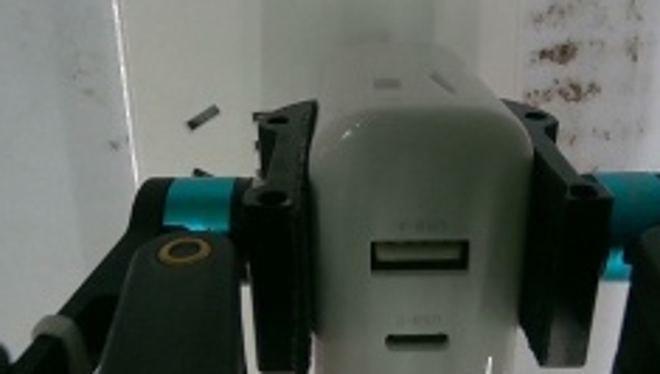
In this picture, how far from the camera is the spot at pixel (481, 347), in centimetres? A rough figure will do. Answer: 9 cm
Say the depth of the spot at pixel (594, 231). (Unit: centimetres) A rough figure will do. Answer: 8 cm
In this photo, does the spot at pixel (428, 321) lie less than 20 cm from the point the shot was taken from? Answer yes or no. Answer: yes
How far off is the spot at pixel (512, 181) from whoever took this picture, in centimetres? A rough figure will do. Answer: 8 cm
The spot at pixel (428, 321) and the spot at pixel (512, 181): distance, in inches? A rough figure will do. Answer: 1 in
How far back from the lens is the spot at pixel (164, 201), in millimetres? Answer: 87 mm
